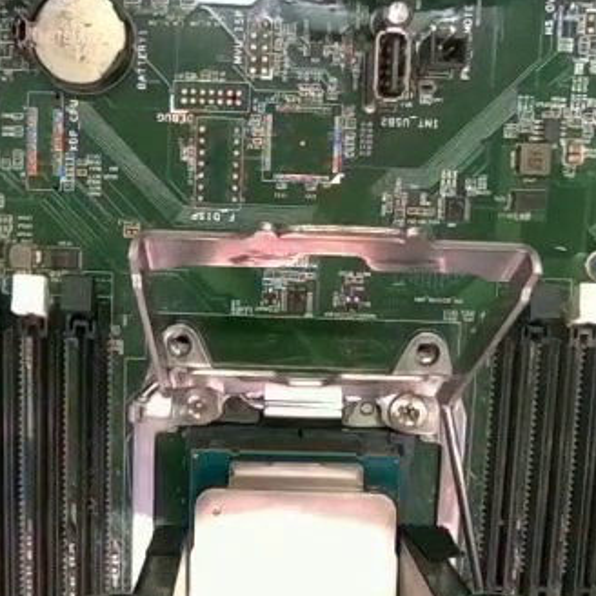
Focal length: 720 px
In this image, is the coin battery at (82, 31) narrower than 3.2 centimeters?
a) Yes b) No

a

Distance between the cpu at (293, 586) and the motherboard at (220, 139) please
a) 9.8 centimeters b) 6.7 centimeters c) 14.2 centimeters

a

